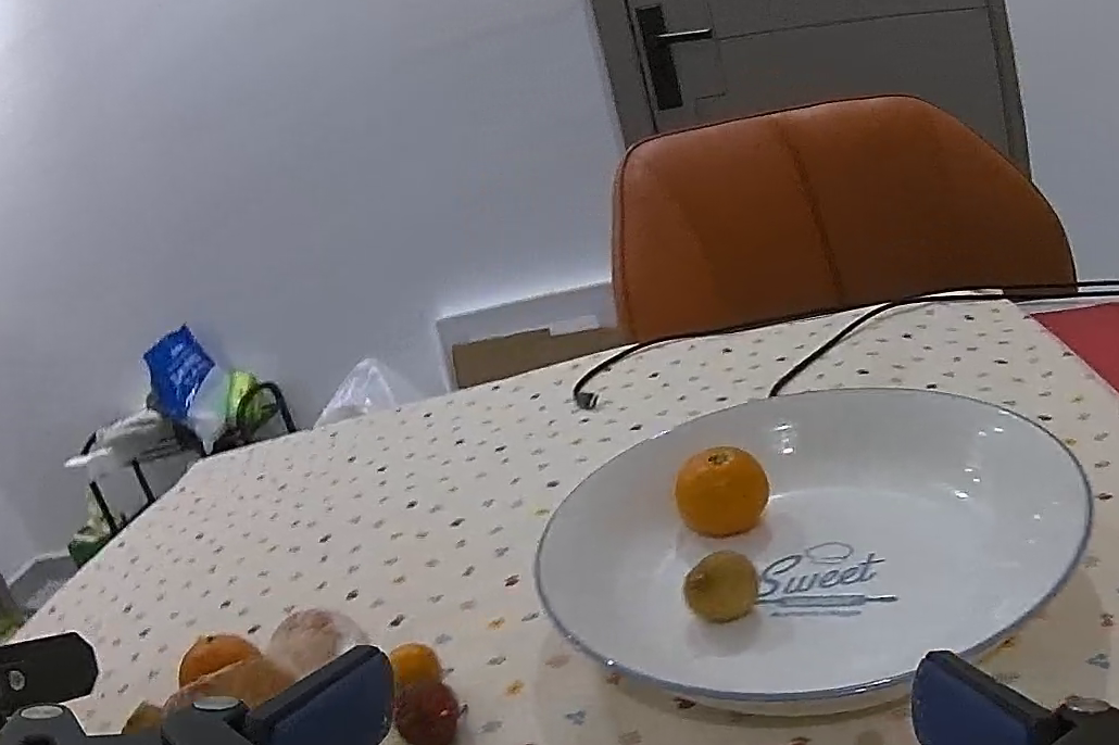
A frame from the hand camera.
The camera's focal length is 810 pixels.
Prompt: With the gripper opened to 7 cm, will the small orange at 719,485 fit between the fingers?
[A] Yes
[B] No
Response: [A] Yes

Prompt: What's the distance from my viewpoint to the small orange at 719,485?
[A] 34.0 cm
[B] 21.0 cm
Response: [A] 34.0 cm

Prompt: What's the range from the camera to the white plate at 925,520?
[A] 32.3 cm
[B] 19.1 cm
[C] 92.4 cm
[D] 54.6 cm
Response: [A] 32.3 cm

